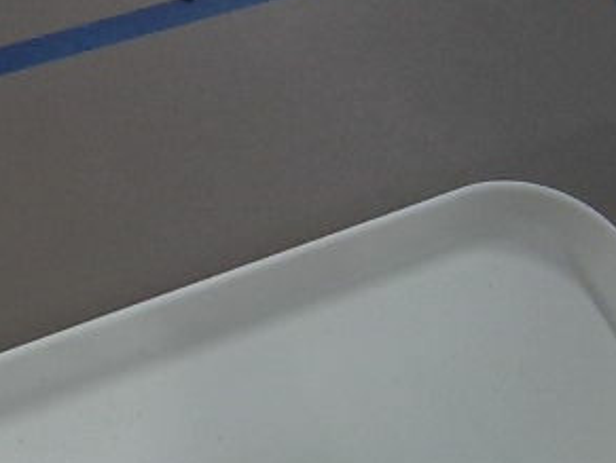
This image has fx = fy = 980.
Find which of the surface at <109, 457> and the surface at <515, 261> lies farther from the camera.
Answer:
the surface at <515, 261>
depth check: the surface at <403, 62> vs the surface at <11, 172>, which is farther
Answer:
the surface at <403, 62>
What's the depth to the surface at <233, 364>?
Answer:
roughly 25.1 cm
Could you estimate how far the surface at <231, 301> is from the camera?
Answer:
roughly 25.4 cm
